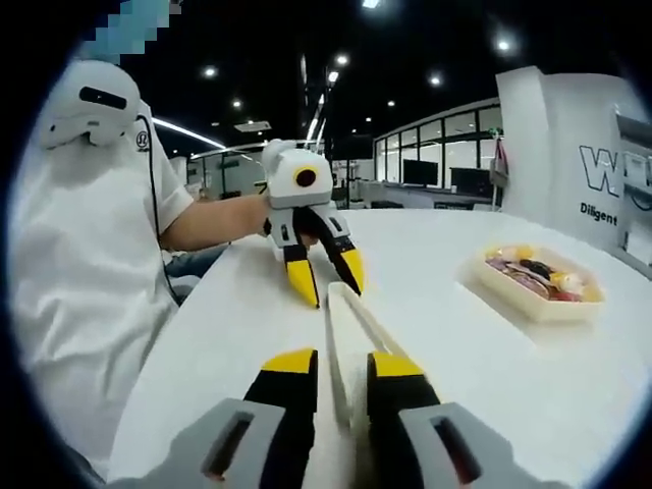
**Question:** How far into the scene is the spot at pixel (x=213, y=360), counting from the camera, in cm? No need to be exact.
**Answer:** around 12cm

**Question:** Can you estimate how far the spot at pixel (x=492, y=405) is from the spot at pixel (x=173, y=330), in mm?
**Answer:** around 249mm

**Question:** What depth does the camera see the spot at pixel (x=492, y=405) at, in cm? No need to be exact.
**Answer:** around 8cm

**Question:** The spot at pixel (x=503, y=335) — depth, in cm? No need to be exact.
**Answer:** around 13cm

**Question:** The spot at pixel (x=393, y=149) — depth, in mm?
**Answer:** around 4698mm

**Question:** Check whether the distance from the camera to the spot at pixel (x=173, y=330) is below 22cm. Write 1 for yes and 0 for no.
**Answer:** 1

